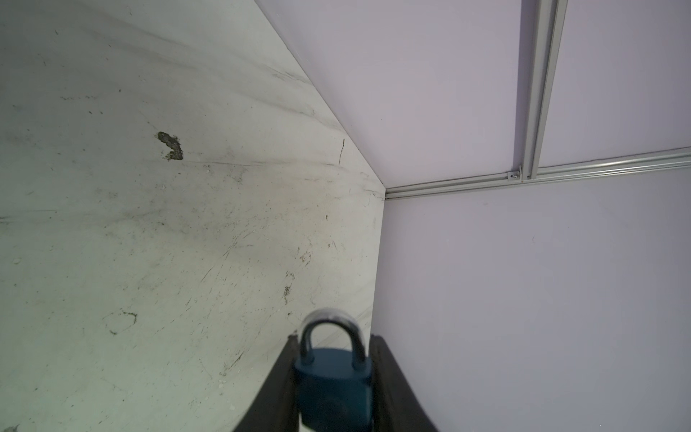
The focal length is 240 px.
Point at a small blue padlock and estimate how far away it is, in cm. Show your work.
Pixel: (334, 372)
Edges: (296, 371), (371, 369)
Apparent size = √((371 − 296)² + (371 − 369)²) = 75 px
Real size ≈ 2.4 cm
Depth = focal length × real size ÷ apparent size = 240 × 2.4 ÷ 75 = 7.7 cm
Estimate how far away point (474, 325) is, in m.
0.598
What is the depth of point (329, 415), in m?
0.077
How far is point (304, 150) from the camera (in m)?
0.462
